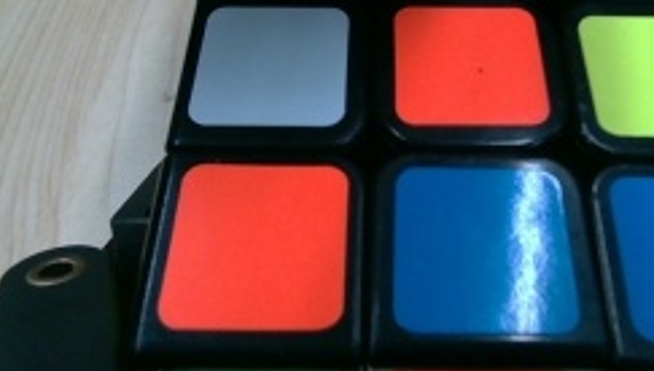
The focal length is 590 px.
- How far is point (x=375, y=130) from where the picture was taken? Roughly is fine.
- 70 mm.
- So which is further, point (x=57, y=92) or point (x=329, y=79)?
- Point (x=57, y=92).
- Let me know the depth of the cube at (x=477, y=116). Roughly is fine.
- 67 mm.
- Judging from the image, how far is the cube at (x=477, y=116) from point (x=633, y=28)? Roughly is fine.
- 24 mm.
